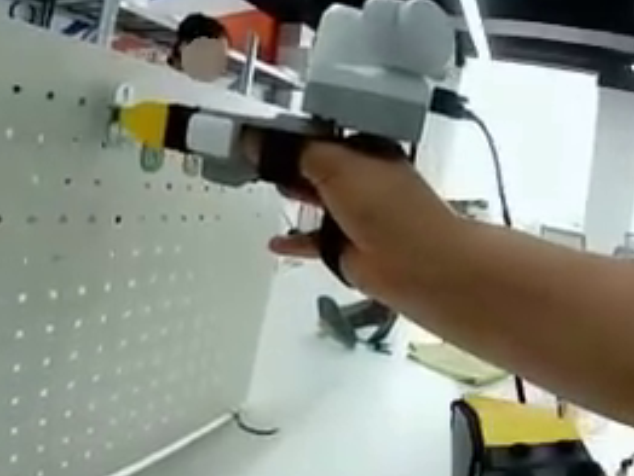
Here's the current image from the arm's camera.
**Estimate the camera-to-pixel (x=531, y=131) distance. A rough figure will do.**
539 centimetres

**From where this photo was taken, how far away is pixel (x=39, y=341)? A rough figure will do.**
30 centimetres

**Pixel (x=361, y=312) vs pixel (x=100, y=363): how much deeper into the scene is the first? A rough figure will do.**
65 centimetres

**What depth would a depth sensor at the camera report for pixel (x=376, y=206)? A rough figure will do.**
25 centimetres

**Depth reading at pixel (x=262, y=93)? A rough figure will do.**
462 centimetres

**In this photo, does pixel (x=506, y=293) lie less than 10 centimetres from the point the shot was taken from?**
nope

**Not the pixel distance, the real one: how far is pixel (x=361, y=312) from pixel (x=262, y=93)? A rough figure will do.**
395 centimetres

